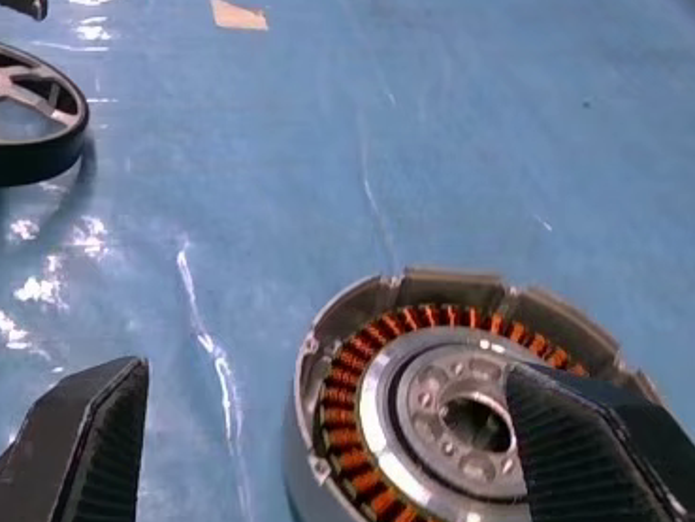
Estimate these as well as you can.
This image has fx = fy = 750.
What's the distance between the spot at (586, 404) and the spot at (119, 55)? I need it in cm.

Measured in 3D, the distance from the spot at (586, 404) to the spot at (119, 55) is 28.3 cm.

I'm wondering how far the spot at (409, 230) is from the spot at (110, 187). I need it in cm.

The Euclidean distance from the spot at (110, 187) to the spot at (409, 230) measures 10.9 cm.

Find the distance between the spot at (125, 108) and the spot at (0, 134). I need it in cm.

A straight line from the spot at (125, 108) to the spot at (0, 134) would be 5.4 cm long.

